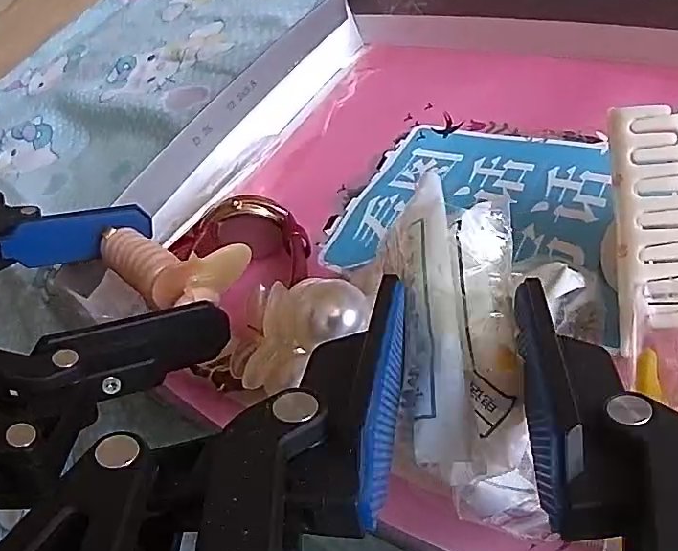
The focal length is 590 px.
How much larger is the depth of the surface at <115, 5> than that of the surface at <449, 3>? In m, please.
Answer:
0.300
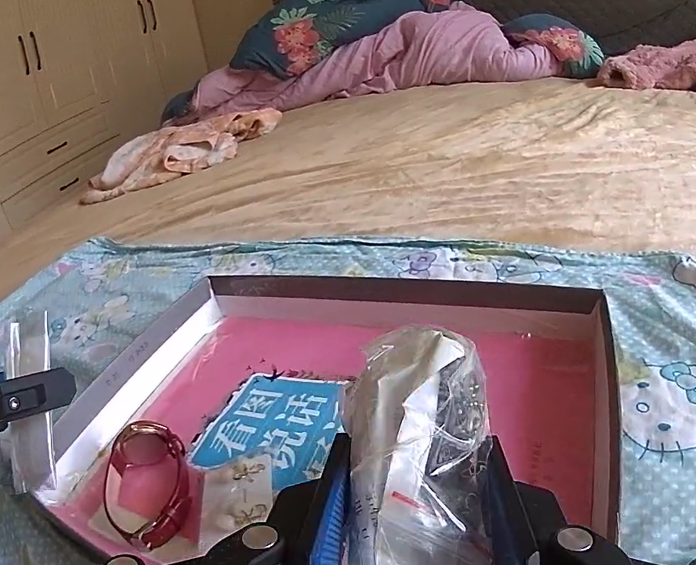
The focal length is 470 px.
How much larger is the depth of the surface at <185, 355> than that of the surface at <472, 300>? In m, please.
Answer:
0.058
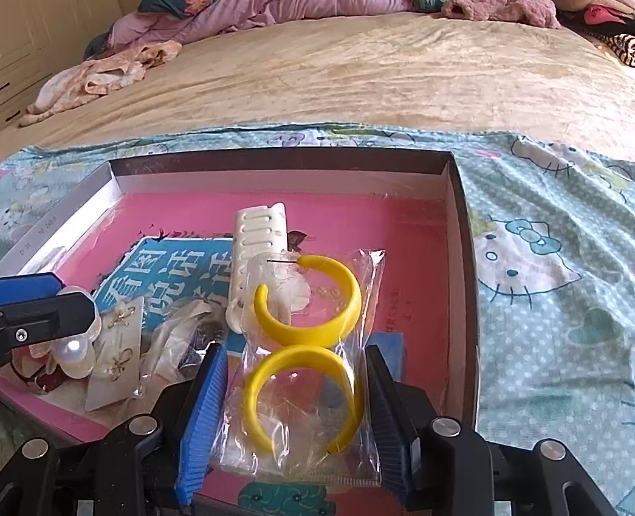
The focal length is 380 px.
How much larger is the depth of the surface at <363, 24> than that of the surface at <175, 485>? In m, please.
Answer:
0.888
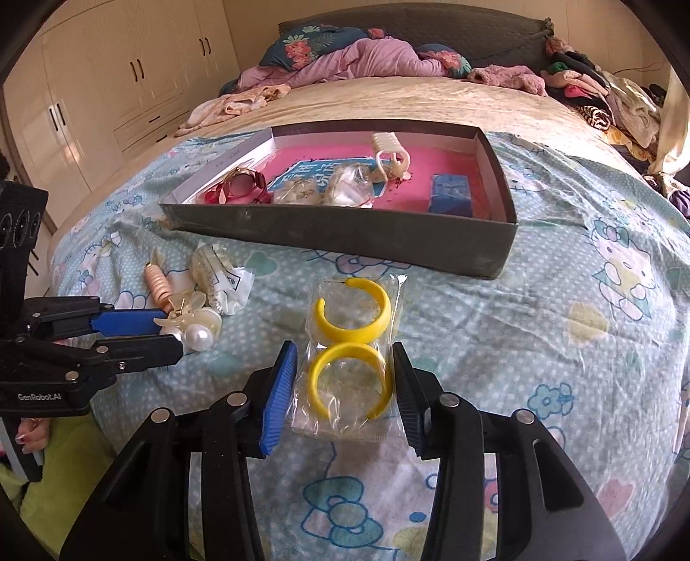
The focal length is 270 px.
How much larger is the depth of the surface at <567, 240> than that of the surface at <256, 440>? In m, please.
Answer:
0.088
